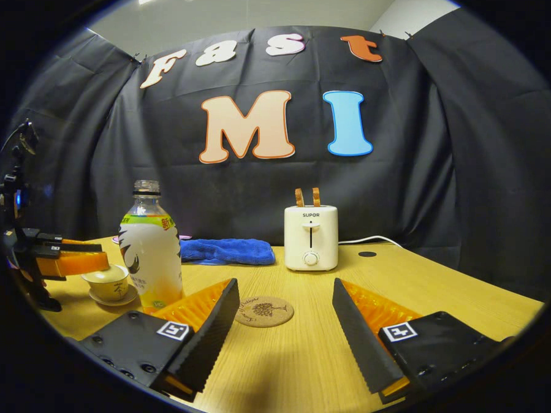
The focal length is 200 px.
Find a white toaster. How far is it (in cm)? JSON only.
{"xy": [310, 220], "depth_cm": 45.6}
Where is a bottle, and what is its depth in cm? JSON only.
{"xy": [149, 243], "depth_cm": 14.2}
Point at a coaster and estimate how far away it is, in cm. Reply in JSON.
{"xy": [263, 310], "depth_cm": 26.4}
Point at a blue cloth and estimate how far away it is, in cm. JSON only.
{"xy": [225, 251], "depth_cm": 52.9}
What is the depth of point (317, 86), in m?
0.792
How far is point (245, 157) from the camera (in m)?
0.800
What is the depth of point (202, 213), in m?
0.846
